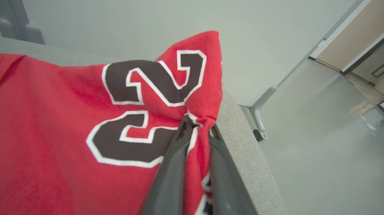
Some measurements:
What's the range from the camera to the point at (344, 65), in centimetres? About 284.5 cm.
What's the range from the camera to the point at (239, 38), in centimetres? About 52.1 cm.
What's the range from the camera to the point at (80, 18), in centimetres? About 42.7 cm.
What's the range from the camera to the point at (167, 31), in centimetres? About 48.1 cm.
What's the range from the camera to the point at (306, 9), in centimetres? About 46.6 cm.
